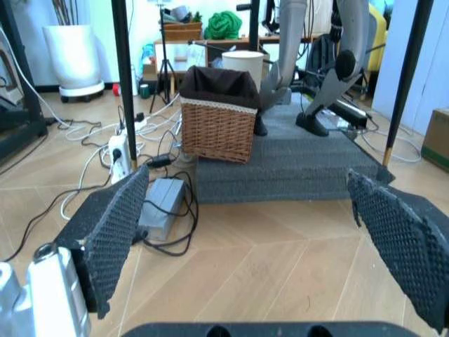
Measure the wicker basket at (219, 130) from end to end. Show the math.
Real size: about 28.0 cm
Edge pixels: (182, 125), (252, 135)
Size in pixels = sqrt((252 - 182)^2 + (135 - 125)^2) = 71 px
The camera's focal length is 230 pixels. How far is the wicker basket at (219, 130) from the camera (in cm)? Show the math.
Depth = focal length * real size / size in pixels = 230 * 28.0 / 71 = 90.7 cm
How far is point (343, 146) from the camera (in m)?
1.065
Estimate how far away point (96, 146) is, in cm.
138.5
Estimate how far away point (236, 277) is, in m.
0.681
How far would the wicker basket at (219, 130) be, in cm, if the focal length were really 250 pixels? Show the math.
Depth = focal length * real size / size in pixels = 250 * 28.0 / 71 = 98.6 cm
